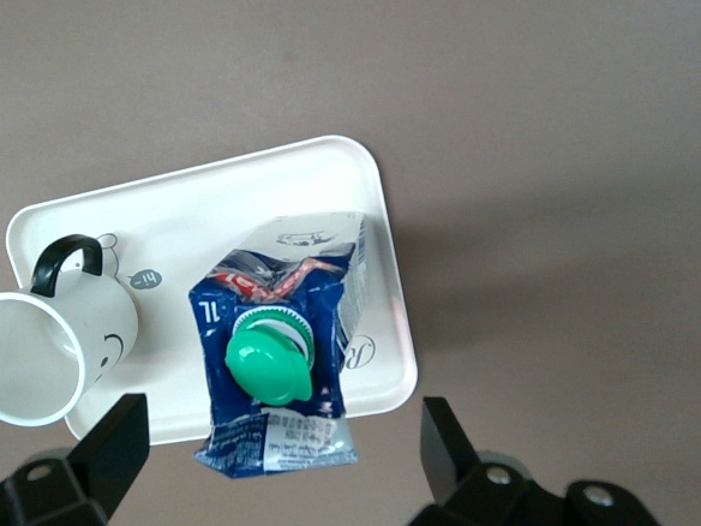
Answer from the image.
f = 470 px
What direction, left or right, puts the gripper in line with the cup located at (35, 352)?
My answer: left.

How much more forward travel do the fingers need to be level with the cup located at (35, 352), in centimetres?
17.7 centimetres or so.

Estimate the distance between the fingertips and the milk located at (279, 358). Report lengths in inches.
It's 0.8 inches.

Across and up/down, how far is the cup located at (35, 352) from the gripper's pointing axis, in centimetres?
You'd move 19.9 centimetres left and 4.5 centimetres down.

